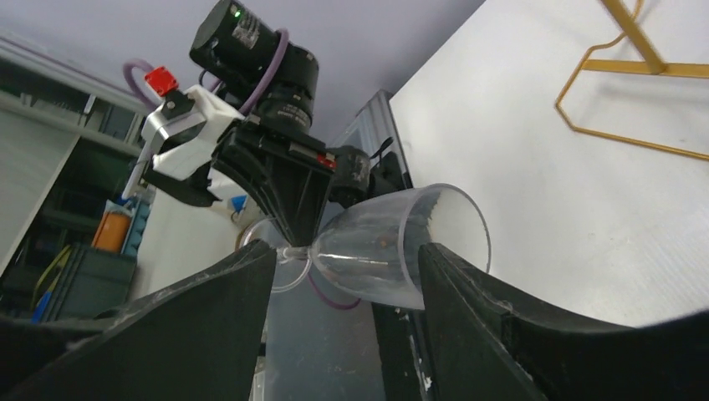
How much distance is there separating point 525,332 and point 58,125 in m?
3.389

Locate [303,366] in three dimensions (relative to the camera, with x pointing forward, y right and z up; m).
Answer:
(0.691, -0.092, -0.322)

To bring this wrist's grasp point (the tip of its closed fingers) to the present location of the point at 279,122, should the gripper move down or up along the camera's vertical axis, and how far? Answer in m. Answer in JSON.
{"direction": "up", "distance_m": 0.087}

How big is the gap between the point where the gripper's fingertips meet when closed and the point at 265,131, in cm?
19.2

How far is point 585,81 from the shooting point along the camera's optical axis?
423mm

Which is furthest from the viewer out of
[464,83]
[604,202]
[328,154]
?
[464,83]

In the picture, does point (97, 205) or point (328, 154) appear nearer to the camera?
point (328, 154)

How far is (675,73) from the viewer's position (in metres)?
0.308

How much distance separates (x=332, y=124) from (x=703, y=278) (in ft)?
2.285

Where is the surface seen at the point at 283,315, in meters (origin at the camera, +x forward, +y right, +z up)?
(0.818, -0.154, -0.265)

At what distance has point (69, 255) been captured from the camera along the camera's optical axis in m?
1.965

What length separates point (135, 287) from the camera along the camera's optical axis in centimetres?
217.1

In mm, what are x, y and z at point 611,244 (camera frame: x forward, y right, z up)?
(346, 252, -44)

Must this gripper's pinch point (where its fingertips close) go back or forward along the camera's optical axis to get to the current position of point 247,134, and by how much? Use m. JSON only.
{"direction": "forward", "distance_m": 0.151}

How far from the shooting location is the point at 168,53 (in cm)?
66.7

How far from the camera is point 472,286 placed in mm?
89

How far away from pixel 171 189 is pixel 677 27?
664 mm

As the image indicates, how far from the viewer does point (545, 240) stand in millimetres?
400

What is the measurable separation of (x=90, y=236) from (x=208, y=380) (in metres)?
3.067

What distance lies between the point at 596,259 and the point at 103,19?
0.803 meters

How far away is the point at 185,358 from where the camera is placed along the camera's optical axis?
0.068m

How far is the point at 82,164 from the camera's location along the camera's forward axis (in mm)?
2784

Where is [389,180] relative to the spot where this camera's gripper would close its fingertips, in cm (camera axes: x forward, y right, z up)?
(49.6, 7.0, 5.2)

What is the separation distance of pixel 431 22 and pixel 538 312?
721 millimetres

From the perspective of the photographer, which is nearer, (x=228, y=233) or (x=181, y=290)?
(x=181, y=290)

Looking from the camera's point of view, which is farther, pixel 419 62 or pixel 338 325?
pixel 419 62

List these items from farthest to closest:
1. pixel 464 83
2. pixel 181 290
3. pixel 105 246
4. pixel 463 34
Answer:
pixel 105 246
pixel 463 34
pixel 464 83
pixel 181 290
